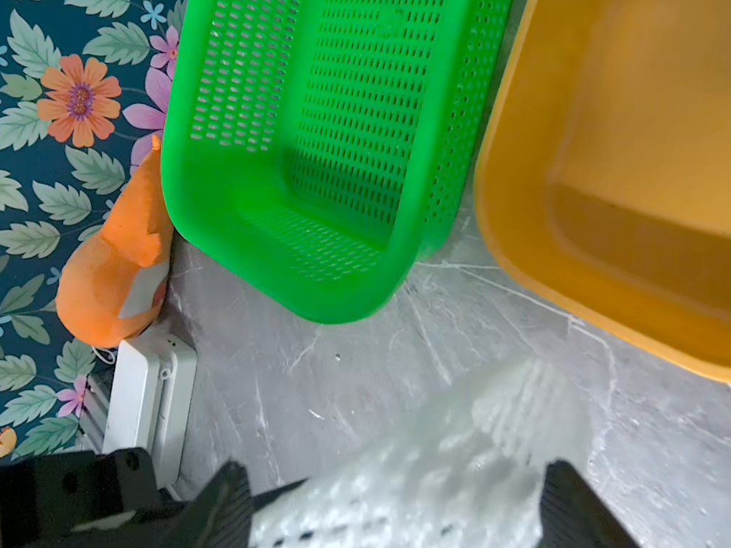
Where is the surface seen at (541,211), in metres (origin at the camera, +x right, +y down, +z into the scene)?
(0.102, -0.035, 0.273)

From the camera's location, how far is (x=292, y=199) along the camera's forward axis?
0.431 metres

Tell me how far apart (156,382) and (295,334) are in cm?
19.4

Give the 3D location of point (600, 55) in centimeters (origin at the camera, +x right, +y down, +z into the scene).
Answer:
(13.2, -11.5, 25.5)

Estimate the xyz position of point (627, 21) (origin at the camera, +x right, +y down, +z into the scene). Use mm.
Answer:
(144, -130, 248)

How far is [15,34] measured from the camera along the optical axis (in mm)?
523

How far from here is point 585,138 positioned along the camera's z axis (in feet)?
0.871

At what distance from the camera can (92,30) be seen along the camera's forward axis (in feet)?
1.874

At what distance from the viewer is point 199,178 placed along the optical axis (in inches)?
15.66

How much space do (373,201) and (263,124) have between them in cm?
13.4

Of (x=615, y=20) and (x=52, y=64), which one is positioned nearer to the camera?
(x=615, y=20)

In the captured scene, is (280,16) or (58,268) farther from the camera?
(58,268)

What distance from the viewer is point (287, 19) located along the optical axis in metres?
0.405

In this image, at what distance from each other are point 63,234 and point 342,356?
457mm

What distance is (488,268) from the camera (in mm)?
311

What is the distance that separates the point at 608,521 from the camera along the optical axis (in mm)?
80

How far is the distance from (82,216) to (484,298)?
565 millimetres

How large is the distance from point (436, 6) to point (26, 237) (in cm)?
56.3

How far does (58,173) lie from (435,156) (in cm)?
56.7

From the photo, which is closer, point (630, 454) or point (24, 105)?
point (630, 454)

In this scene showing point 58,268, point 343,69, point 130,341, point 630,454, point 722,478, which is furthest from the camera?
point 58,268

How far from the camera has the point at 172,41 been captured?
2.095 feet

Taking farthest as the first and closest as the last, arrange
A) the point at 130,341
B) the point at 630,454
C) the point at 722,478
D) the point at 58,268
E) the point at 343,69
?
1. the point at 58,268
2. the point at 130,341
3. the point at 343,69
4. the point at 630,454
5. the point at 722,478
